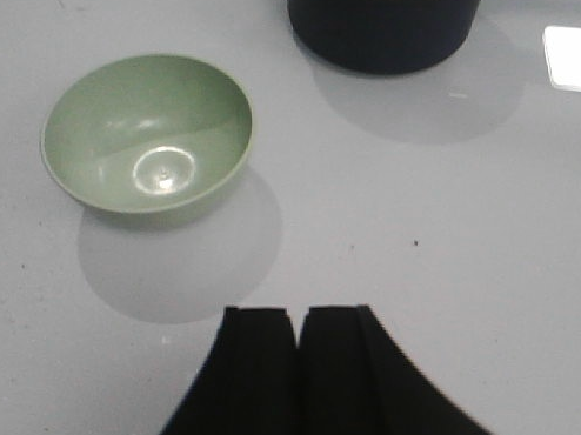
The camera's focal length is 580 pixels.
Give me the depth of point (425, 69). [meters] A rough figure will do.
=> 0.49 m.
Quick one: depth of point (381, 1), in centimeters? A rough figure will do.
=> It's roughly 41 cm from the lens.
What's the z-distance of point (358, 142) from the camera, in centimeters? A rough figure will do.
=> It's 45 cm away.
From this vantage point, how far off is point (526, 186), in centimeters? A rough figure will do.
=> It's 43 cm away.
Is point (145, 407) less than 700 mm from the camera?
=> yes
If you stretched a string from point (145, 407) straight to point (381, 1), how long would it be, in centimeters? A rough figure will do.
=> They're about 31 cm apart.
